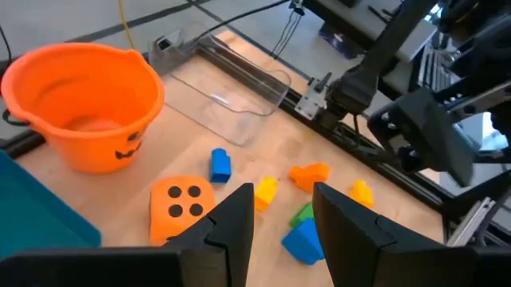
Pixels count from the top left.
### If I tell the robot to shift its gripper leftward in the camera frame, will that help it reach the blue brick at <300, 242>?
no

### If the gripper shifted slightly left, as seen from its camera, would its distance to the blue brick at <300, 242> become larger or smaller?
larger

